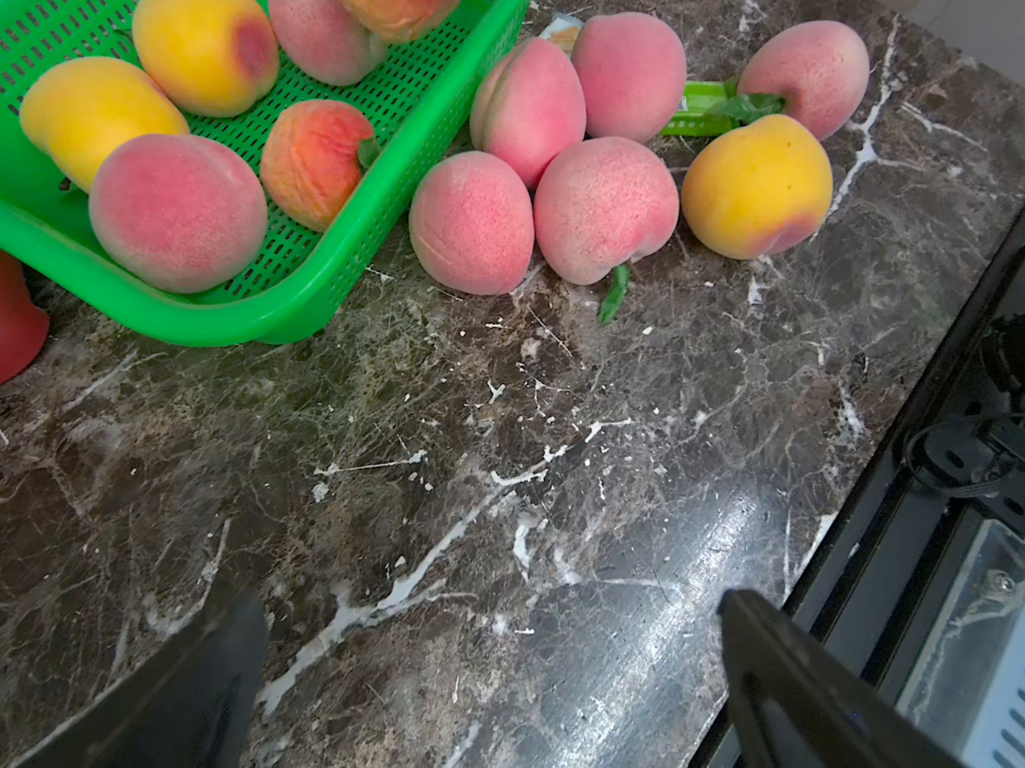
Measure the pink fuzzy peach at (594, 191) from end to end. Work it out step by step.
True span ≈ 7.0 cm
Opposite edges: (572, 146), (630, 261)
Apparent span = sqrt((630 - 572)^2 + (261 - 146)^2) = 129 px
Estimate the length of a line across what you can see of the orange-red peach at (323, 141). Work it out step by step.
True span ≈ 6.9 cm
Opposite edges: (281, 208), (348, 104)
Apparent span = sqrt((348 - 281)^2 + (208 - 104)^2) = 124 px
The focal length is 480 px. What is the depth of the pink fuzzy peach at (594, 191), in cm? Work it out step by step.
Distance = focal length * true span / apparent span = 480 * 7.0 / 129 = 26.0 cm
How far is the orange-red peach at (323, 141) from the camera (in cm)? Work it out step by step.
Distance = focal length * true span / apparent span = 480 * 6.9 / 124 = 26.7 cm
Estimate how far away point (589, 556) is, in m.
0.259
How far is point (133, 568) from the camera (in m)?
0.249
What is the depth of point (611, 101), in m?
0.308
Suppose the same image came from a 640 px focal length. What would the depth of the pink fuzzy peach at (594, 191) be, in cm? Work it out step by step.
Distance = focal length * true span / apparent span = 640 * 7.0 / 129 = 34.7 cm
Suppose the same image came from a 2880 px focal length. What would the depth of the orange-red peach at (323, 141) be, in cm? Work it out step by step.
Distance = focal length * true span / apparent span = 2880 * 6.9 / 124 = 160.3 cm
